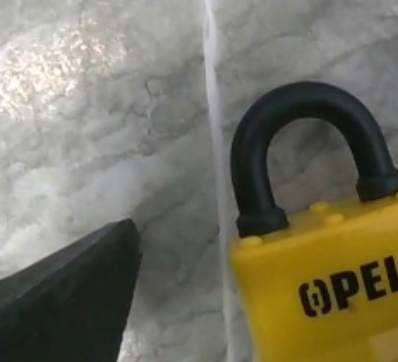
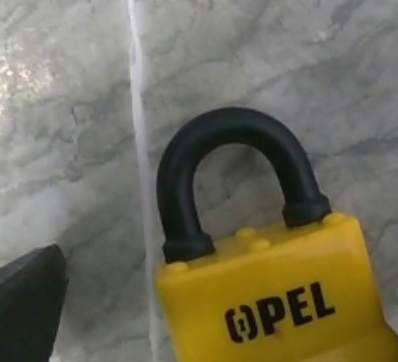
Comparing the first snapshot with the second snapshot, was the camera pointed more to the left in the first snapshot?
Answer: Yes
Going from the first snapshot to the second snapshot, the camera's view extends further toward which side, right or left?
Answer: Right
